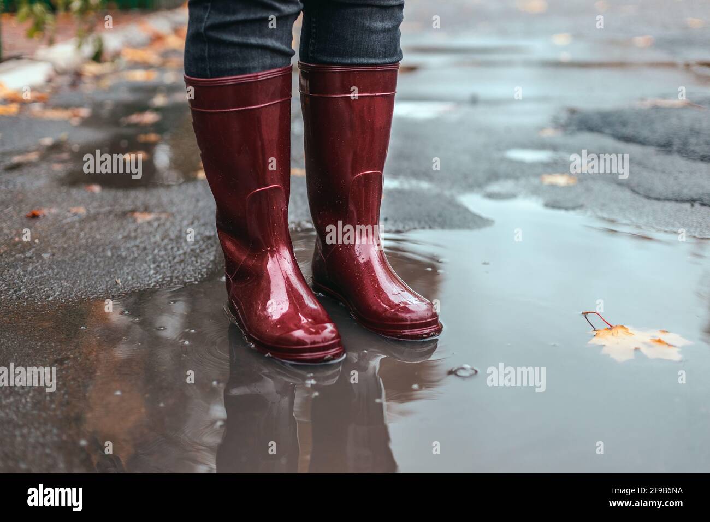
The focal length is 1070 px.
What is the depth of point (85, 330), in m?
1.358
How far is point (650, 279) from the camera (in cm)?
152.2
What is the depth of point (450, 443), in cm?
114.3
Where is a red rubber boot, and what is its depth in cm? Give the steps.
Pixel: (259, 213)
Edges: (229, 79), (291, 360)
Size in the image = √((291 − 229)² + (360 − 79)²) = 288 px
Actual size ≈ 35.0 cm
Distance from the camera = focal length × actual size / size in the image = 1070 × 35.0 / 288 = 130.0 cm
